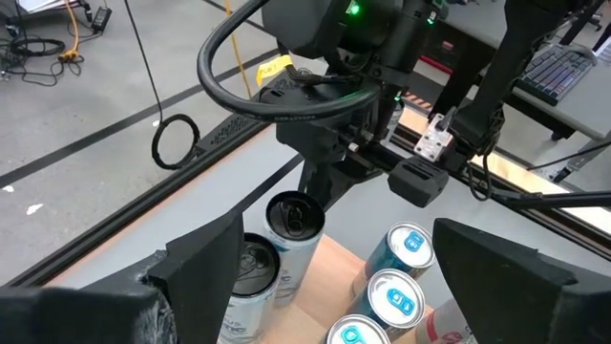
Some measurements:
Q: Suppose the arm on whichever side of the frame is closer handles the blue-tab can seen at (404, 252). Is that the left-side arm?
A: no
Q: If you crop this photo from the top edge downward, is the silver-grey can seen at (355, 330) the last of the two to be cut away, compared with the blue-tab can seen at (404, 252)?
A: yes
